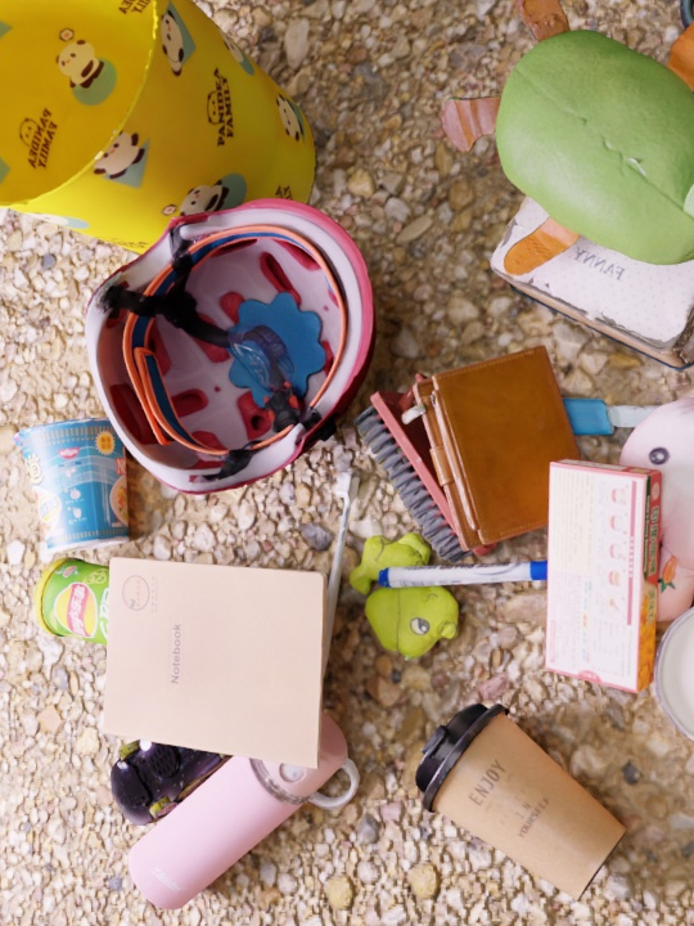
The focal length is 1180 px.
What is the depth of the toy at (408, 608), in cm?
92.6
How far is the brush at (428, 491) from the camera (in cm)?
90.2
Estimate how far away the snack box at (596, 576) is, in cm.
83.2
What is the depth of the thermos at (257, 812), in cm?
94.5
